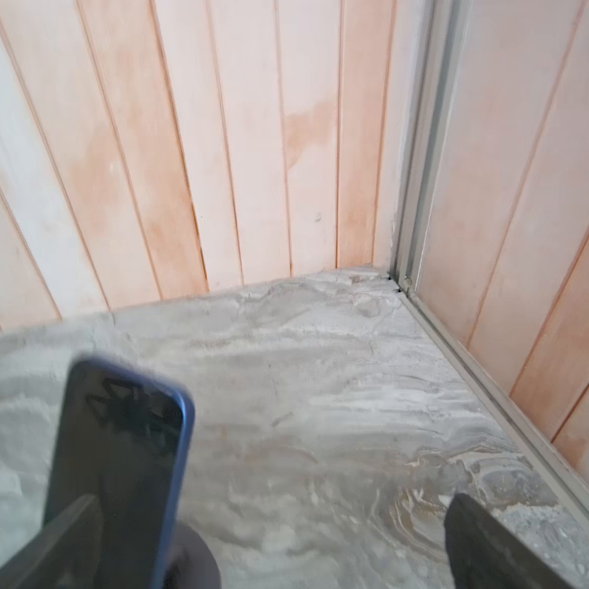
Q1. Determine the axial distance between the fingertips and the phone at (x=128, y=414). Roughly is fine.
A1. 6cm

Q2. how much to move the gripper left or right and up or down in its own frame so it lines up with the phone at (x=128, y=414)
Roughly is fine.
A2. Left: 6cm / down: 2cm

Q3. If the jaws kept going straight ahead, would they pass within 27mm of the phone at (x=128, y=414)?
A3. No

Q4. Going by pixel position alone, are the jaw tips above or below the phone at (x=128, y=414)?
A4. Below

